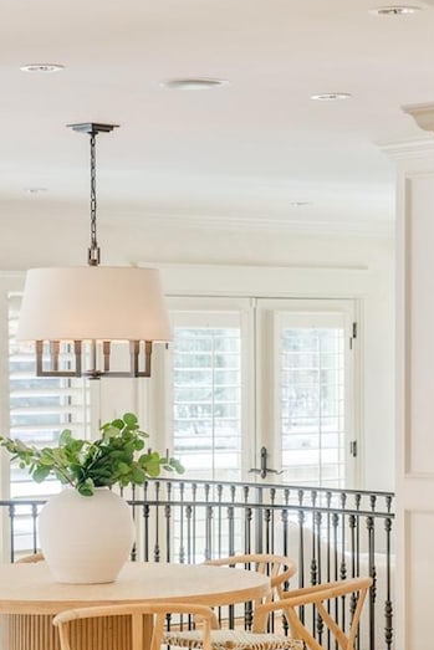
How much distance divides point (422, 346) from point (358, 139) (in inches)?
38.6

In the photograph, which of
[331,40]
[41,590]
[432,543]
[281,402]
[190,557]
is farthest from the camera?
[281,402]

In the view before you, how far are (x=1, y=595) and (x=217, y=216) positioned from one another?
16.7 feet

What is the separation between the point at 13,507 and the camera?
8.00 m

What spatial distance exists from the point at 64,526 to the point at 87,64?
175 centimetres

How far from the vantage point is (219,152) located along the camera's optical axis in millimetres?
7325

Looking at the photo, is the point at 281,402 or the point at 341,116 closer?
the point at 341,116

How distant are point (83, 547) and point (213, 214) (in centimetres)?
470

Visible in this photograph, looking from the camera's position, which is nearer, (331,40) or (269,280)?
(331,40)

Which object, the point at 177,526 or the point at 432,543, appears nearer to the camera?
the point at 432,543

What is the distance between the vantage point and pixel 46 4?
4.12 metres

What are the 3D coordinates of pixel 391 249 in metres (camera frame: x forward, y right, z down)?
(11.32, 1.26, -0.55)

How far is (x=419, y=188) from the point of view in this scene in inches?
263

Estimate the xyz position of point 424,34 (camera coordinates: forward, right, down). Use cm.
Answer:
(460, 61, -85)

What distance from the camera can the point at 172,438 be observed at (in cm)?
1014

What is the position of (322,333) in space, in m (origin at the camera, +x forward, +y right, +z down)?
(11.03, 0.75, 0.06)

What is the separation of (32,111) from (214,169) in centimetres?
216

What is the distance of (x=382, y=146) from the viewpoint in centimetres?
681

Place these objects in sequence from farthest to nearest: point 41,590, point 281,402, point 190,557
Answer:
1. point 281,402
2. point 190,557
3. point 41,590

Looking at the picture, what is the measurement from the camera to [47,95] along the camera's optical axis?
220 inches

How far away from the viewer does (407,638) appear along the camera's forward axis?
665 cm

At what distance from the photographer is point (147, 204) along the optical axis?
379 inches

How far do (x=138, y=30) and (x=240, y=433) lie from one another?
244 inches
